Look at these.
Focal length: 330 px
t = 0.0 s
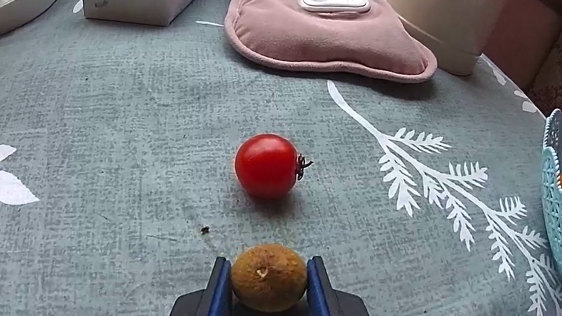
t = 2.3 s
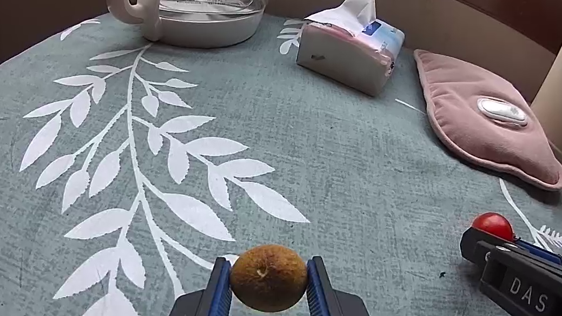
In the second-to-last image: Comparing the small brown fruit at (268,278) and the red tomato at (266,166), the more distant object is the red tomato.
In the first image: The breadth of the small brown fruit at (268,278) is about 1.0 inches.
